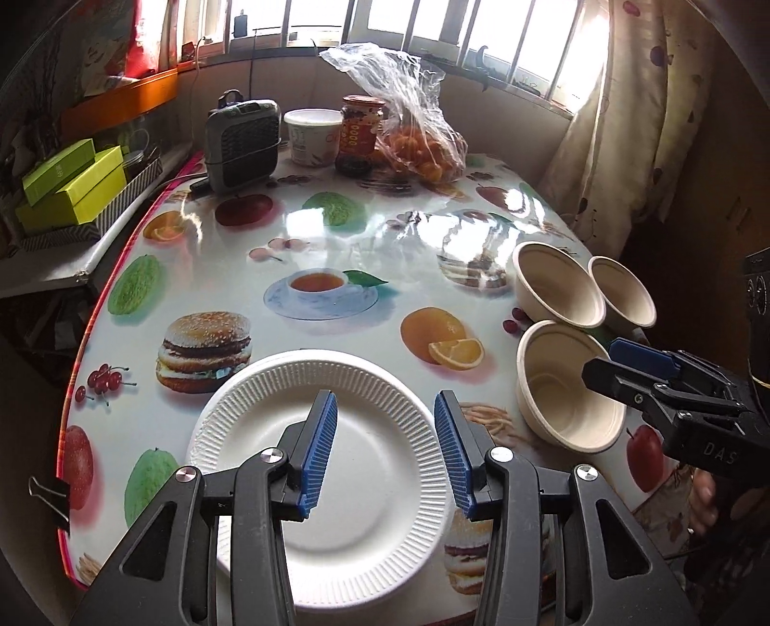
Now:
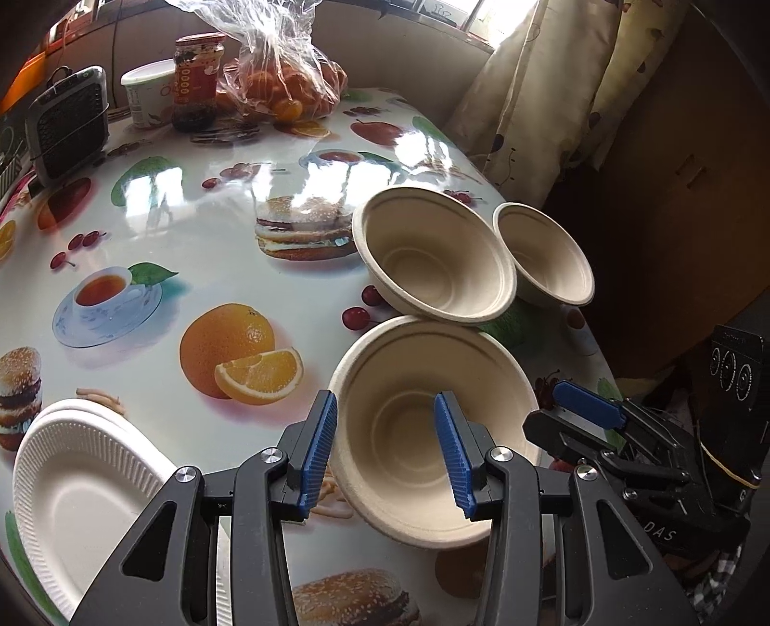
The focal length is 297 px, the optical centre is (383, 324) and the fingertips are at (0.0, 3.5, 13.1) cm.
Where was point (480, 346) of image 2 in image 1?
[588, 344]
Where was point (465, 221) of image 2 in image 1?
[571, 268]
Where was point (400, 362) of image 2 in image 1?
[543, 352]
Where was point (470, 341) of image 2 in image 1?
[584, 341]
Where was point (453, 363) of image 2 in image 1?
[571, 355]
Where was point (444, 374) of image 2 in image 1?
[566, 364]
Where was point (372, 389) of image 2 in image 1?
[529, 364]
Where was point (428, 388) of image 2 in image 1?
[556, 373]
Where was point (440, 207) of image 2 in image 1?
[556, 258]
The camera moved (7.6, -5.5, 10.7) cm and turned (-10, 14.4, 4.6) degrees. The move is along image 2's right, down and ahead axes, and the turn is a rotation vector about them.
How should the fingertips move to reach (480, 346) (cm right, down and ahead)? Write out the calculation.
In image 1: (588, 344)
Lens distortion: significant, but it mostly cancels in the depth
With the camera's turn undone = (588, 344) rotated by (10, -14.4, -4.6) degrees = (492, 281)
Shift in y = 281 − 346 = -65 px
Pixels from centre = 281 − 324 = -43 px
Depth = (focal length × move down − pixels from centre × move ahead) / shift = (297 × (-5.5) − (-43) × 10.7) / (-65) = (-1633.5 − (-460.1)) / (-65) = -1173.4 / (-65) = 18.1 cm
Right of the camera ≈ 6.1 cm
Down from the camera ≈ 1.4 cm
Offset = (right, down, depth) − fingertips = (6.1, 1.4, 18.1) − (0.0, 3.5, 13.1) = (6.1, -2.1, 5.0) cm
Is that point where the fingertips would close? no
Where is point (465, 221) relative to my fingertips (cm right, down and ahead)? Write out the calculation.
In image 1: (571, 268)
Lens distortion: too large to triangulate
Depth ≈ 24.1 cm
Right of the camera ≈ 7.1 cm
Down from the camera ≈ -9.0 cm
Offset = (right, down, depth) − fingertips = (7.1, -9.0, 24.1) − (0.0, 3.5, 13.1) = (7.1, -12.5, 11.0) cm
Is that point where the fingertips would close? no
